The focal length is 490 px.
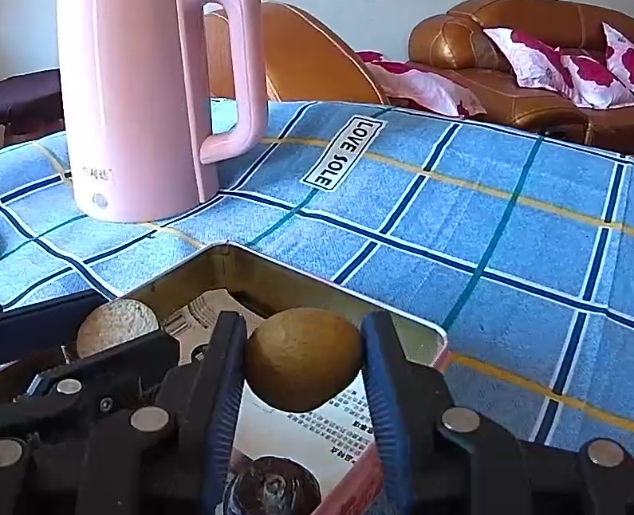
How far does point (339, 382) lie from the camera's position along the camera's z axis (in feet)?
0.366

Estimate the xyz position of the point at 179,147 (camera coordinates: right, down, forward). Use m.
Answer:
(-0.114, -0.089, 0.384)

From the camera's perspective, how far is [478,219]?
353 mm

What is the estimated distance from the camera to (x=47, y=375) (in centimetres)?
12.3

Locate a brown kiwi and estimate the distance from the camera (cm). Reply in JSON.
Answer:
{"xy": [302, 359], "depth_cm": 11.0}

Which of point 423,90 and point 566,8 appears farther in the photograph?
point 566,8

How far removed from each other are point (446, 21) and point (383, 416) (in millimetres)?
2547

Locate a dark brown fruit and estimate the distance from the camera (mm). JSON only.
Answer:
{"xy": [270, 494], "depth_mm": 172}

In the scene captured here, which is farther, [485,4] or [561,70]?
[485,4]

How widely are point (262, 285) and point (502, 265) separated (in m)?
0.164

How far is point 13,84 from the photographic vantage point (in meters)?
1.633

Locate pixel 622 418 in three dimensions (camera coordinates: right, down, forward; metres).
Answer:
(0.163, 0.091, 0.216)

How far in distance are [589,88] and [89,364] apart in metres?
2.508

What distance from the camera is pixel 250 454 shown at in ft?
0.701

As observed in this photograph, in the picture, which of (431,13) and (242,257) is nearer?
(242,257)

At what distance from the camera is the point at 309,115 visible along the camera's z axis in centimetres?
47.7

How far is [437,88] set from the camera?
1.399m

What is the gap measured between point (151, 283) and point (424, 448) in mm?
205

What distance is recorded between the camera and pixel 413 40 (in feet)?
7.696
